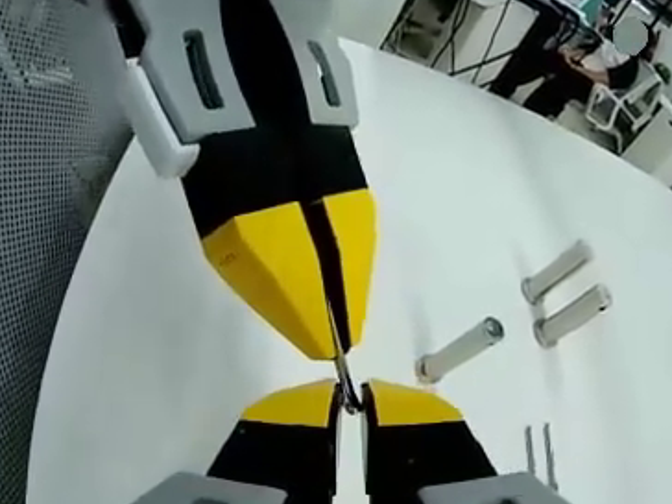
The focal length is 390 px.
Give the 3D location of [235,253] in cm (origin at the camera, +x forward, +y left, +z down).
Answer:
(9.6, 2.5, 0.1)

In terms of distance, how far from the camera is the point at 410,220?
29.8 centimetres

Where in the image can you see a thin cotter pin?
(344, 379)

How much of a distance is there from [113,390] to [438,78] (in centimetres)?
50.2

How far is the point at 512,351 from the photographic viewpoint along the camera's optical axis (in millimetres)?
258

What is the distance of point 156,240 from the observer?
0.698 ft

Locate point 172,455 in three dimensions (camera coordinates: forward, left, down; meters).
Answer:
(0.154, 0.075, 0.097)

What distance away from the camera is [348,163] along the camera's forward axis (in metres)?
0.122

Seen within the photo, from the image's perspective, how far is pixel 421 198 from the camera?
31.7 cm

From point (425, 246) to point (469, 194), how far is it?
0.095m

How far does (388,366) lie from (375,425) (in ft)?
0.459

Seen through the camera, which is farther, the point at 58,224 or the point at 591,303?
the point at 591,303

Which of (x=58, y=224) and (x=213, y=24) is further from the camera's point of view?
(x=58, y=224)

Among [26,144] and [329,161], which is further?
[26,144]

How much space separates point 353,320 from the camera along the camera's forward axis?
115mm

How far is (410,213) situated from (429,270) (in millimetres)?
52

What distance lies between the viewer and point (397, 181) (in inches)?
12.53

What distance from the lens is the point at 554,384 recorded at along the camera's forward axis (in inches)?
9.94
